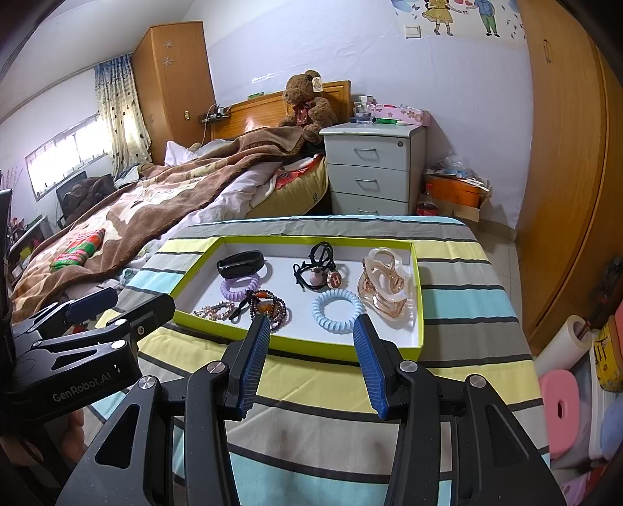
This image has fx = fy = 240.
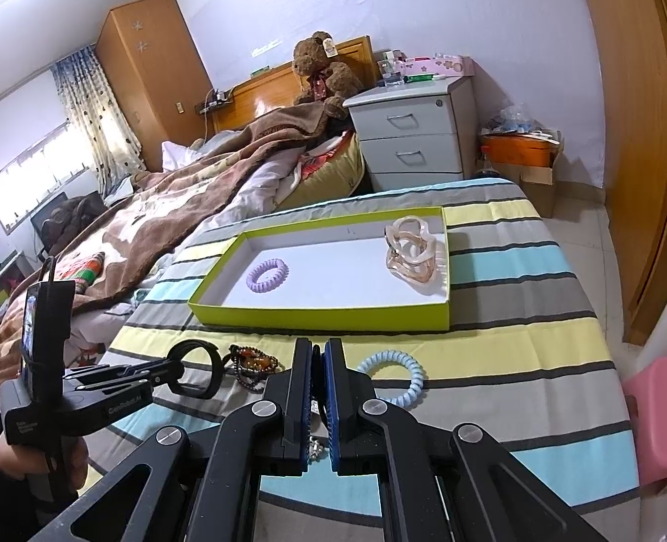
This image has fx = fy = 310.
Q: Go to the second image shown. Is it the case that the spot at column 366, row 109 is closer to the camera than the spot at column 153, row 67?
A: Yep.
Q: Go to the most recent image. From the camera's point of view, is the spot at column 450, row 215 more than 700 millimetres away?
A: Nope.
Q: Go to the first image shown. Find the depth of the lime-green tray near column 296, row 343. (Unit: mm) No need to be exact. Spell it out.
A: One hundred ninety-six millimetres.
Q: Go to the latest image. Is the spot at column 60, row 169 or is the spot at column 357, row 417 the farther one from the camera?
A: The spot at column 60, row 169.
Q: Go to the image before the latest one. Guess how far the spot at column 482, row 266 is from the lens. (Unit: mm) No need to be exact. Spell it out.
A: Two hundred sixty-five millimetres.
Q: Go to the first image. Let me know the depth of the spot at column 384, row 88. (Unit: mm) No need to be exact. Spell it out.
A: One thousand fifty-four millimetres.
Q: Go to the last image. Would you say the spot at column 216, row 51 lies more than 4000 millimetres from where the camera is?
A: Nope.
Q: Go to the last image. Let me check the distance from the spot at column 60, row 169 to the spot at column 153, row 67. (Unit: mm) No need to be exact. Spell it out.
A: One thousand two hundred seventy-nine millimetres.
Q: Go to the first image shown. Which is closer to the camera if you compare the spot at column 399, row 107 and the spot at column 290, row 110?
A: The spot at column 399, row 107.
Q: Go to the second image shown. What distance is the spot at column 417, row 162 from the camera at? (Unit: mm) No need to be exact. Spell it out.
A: One thousand twenty-seven millimetres.
